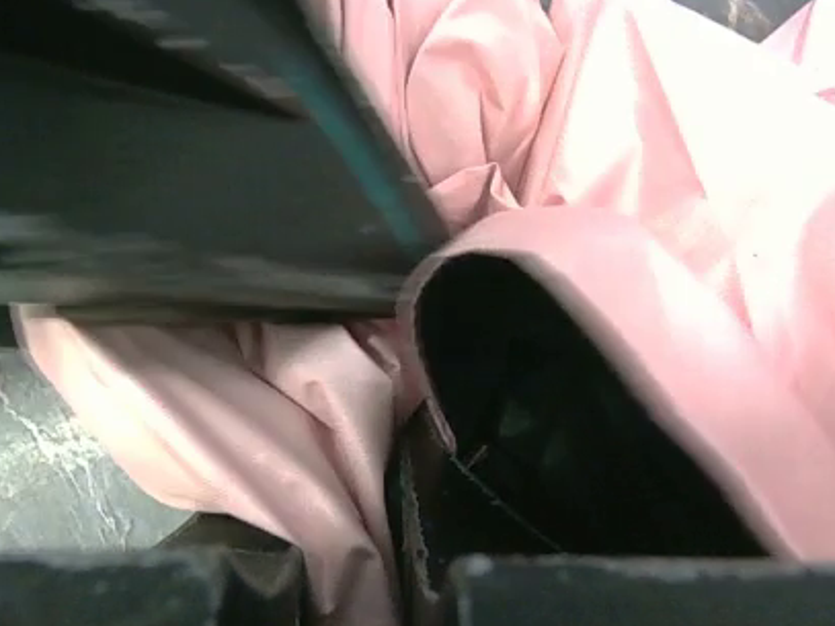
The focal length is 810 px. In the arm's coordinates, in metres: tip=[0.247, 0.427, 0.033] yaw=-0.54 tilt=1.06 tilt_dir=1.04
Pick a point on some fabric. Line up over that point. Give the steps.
Fabric: at (782, 224)
Where the gripper would land: (362, 411)
Gap right in the picture ≈ 0.074 m
Gap up in the picture ≈ 0.029 m
Picture right, in the arm's axes = (cos(yaw), sin(yaw)) = (cos(-0.54), sin(-0.54)) = (0.858, -0.514)
Picture up, in the arm's axes = (-sin(yaw), cos(yaw)) = (0.514, 0.858)
Move = gap right × picture right + gap up × picture up = 0.074 × (0.858, -0.514) + 0.029 × (0.514, 0.858) = (0.078, -0.013) m
Goal = tip + move = (0.247, 0.427) + (0.078, -0.013) = (0.325, 0.414) m
Distance to move = √(0.078² + (-0.013)²) = 0.079 m
Lined up to begin with (within 0.02 m)? 0.079 ≥ 0.02, so no
